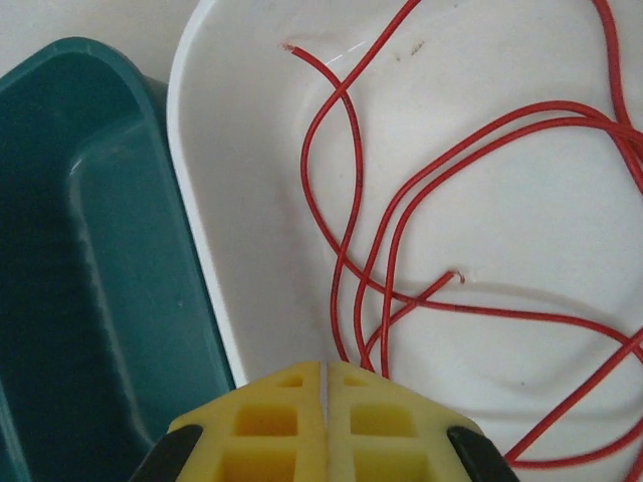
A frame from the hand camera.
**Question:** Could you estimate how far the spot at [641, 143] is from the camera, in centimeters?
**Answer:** 13.0 centimeters

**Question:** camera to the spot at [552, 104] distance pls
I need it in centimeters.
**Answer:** 13.9 centimeters

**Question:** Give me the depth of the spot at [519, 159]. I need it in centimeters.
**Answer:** 14.8 centimeters

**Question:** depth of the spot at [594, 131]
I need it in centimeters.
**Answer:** 13.7 centimeters

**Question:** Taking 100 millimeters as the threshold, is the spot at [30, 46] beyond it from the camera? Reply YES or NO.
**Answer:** YES

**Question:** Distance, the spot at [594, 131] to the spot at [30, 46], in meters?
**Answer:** 0.328 meters

